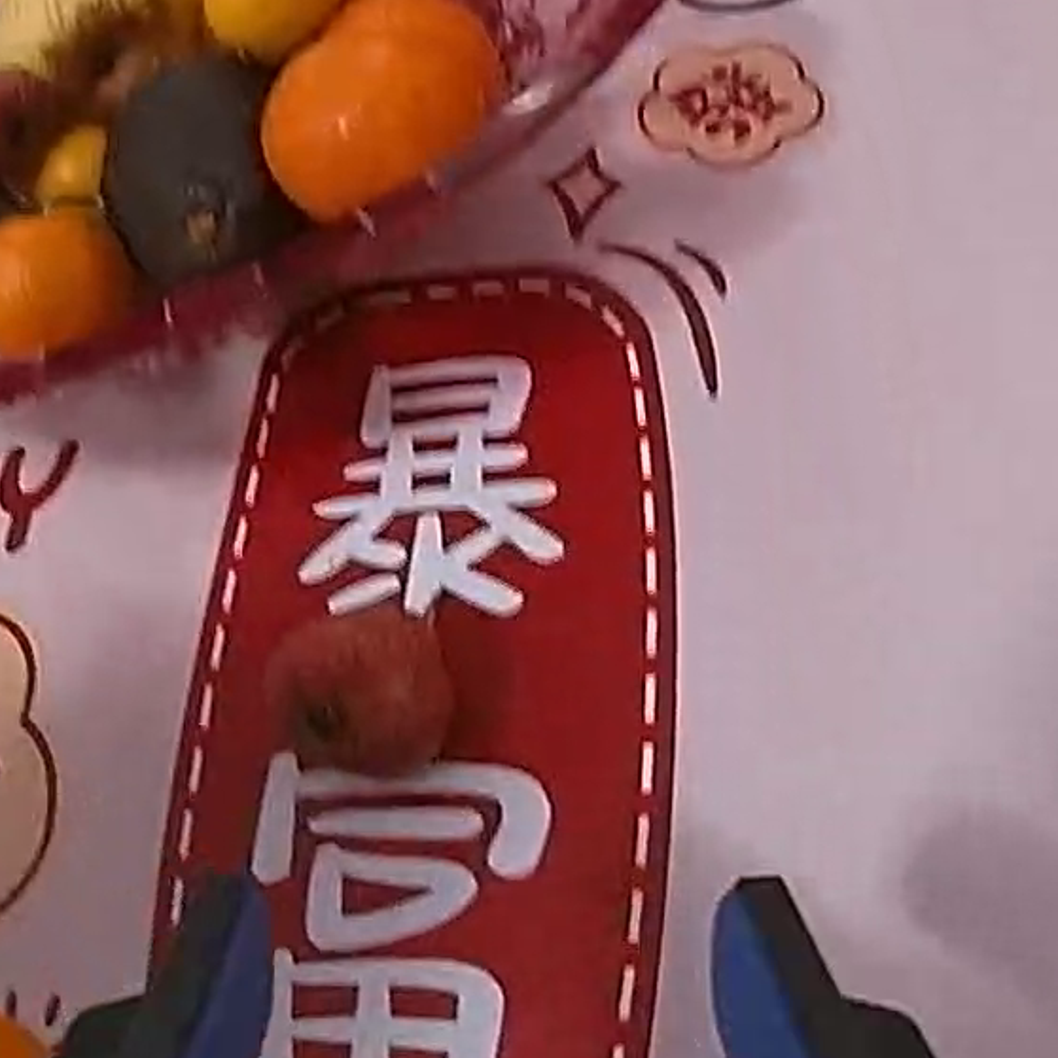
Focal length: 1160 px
After spinning the image half a turn, is the red apple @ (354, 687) on the right-hand side?
yes

Where should a robot be, left or right of the red apple, to push it away from the side edge of the picture it's nearest?
left

